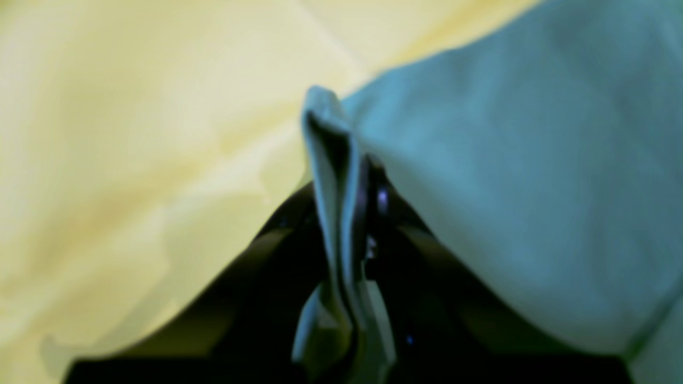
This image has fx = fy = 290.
point (116, 70) depth estimate: 14 cm.
depth at point (42, 313): 10 cm.
point (649, 99) / point (201, 130) distance: 28 cm.
farther from camera (point (201, 130) vs point (479, 28)): Point (479, 28).
point-to-point distance point (173, 133)–point (32, 79): 7 cm.
